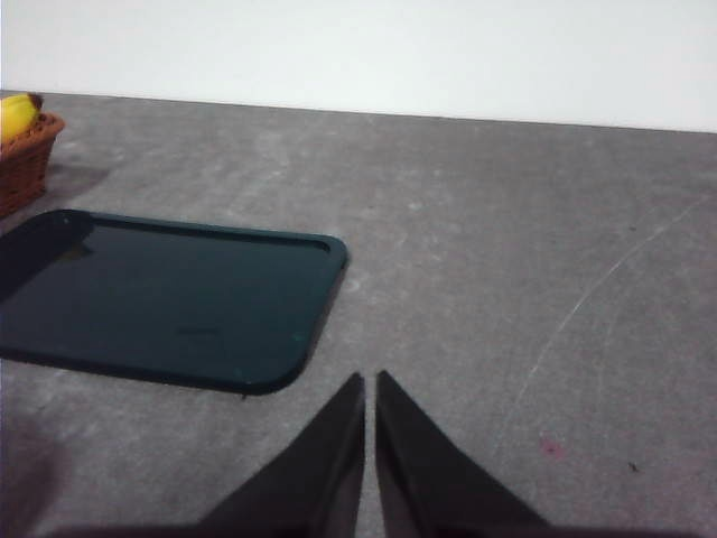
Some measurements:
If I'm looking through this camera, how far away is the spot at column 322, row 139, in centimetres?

61.4 cm

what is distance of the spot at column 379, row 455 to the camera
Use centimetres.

11.1 cm

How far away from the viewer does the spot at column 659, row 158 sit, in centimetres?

57.1 cm

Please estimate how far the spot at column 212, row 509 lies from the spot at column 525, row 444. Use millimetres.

148 mm

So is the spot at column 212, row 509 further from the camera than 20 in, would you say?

No

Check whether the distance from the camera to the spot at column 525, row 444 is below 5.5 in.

No

